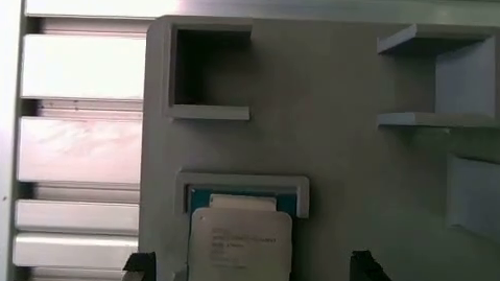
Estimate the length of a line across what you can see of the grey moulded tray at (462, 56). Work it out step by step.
Physical span ~ 3.7 cm
Edges: (439, 26), (439, 126)
Span in pixels = 126 - 26 = 100 px
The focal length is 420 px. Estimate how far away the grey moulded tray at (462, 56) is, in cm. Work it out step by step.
Distance from the camera = focal length * physical span / span in pixels = 420 * 3.7 / 100 = 15.5 cm
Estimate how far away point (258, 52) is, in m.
0.192
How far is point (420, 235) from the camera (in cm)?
18.9
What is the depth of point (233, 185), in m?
0.178
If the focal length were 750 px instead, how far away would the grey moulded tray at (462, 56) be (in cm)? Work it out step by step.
Distance from the camera = focal length * physical span / span in pixels = 750 * 3.7 / 100 = 27.8 cm
